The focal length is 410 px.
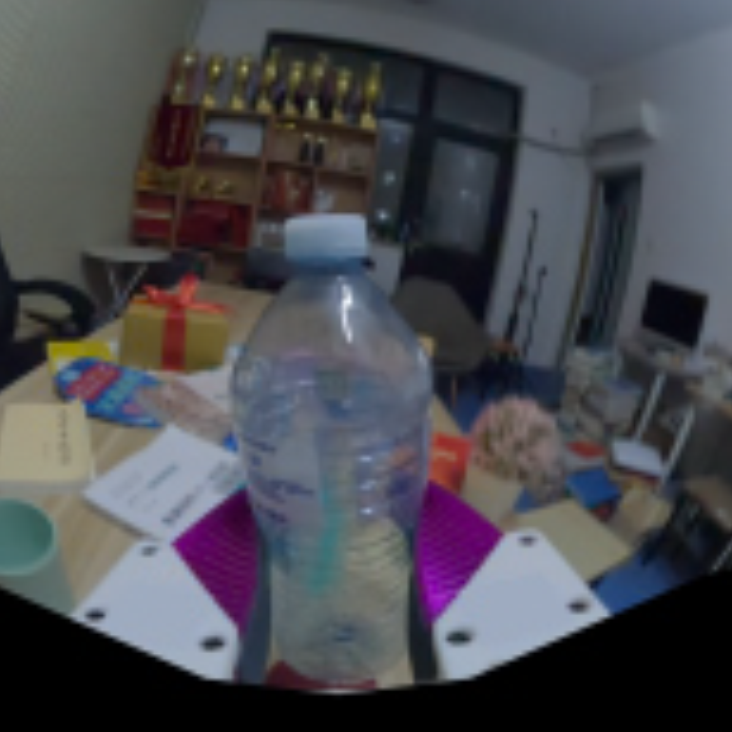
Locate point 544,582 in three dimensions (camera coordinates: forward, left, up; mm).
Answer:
(80, -42, -51)

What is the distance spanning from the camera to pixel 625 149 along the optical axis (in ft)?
8.81

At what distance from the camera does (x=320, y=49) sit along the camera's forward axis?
283.5 cm

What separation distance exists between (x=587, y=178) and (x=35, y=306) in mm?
4791

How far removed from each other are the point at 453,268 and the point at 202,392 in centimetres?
333.9

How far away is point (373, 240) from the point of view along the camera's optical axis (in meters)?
3.48

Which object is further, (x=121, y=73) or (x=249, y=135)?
(x=249, y=135)

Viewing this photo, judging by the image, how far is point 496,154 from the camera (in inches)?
131.54

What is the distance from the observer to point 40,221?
167.1 centimetres

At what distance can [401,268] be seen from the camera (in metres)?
3.62

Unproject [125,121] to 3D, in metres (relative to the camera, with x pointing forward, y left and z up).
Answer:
(2.228, 1.727, 1.721)

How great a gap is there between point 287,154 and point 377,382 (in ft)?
11.09

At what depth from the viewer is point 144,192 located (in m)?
2.83

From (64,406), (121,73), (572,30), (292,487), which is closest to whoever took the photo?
(292,487)

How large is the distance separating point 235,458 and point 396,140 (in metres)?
3.43

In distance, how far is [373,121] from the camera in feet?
9.43

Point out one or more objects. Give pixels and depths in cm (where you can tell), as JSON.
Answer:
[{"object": "yellow box", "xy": [187, 330], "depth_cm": 71.6}, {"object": "clear plastic water bottle", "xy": [330, 430]}, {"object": "small green cup", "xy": [11, 534]}]

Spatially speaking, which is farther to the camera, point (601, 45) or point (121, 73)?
point (601, 45)
